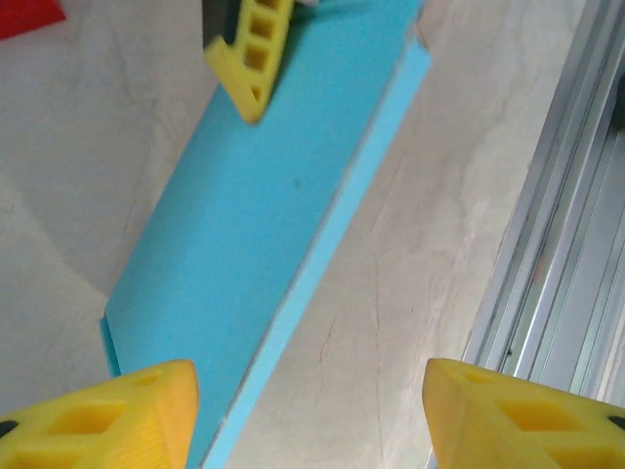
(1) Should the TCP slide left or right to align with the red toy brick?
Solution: left
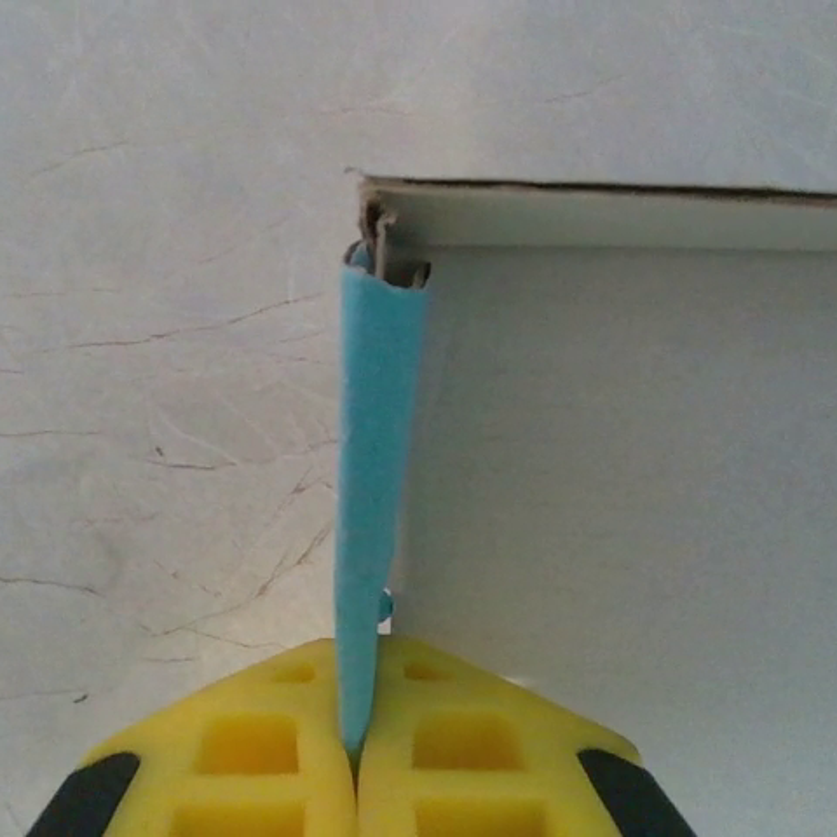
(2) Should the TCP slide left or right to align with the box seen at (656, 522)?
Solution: right
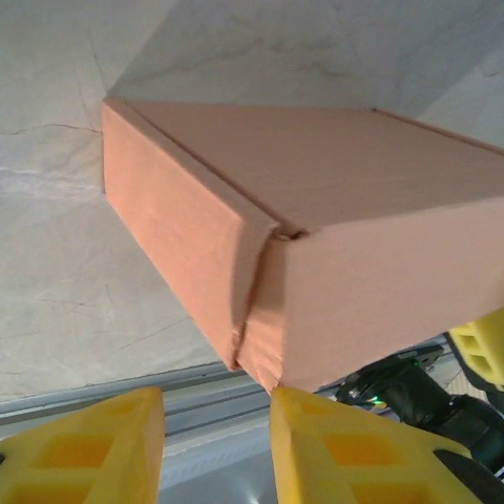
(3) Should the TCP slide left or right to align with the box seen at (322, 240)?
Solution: right
